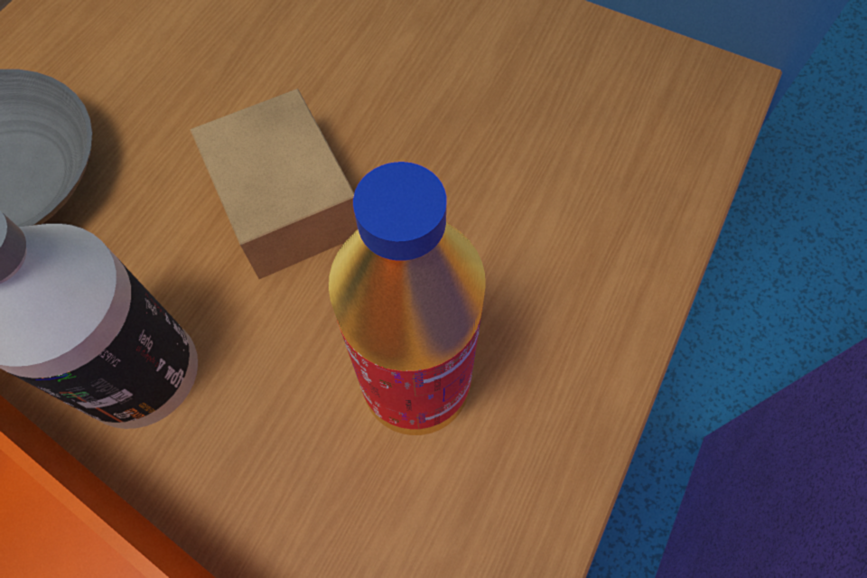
<question>Estimate the distance between the camera and the spot at (171, 291).
(A) 417 mm
(B) 259 mm</question>
<answer>(A)</answer>
<question>What distance separates the box at (277, 182) from the camera?
(A) 642 mm
(B) 396 mm</question>
<answer>(B)</answer>
<question>Distance of the bottle at (408, 300) from the lens?
(A) 165 mm
(B) 238 mm</question>
<answer>(B)</answer>
<question>Find the real distance, not the image one, between the box at (277, 182) and the bottle at (408, 300).
(A) 35 mm
(B) 62 mm
(C) 191 mm
(D) 109 mm</question>
<answer>(C)</answer>
<question>Does the spot at (781, 213) or the spot at (88, 426) sit farther from the camera?
(A) the spot at (781, 213)
(B) the spot at (88, 426)</question>
<answer>(A)</answer>
<question>Distance from camera: which is greater, the spot at (3, 306) or the spot at (32, 216)?
(A) the spot at (3, 306)
(B) the spot at (32, 216)</question>
<answer>(B)</answer>
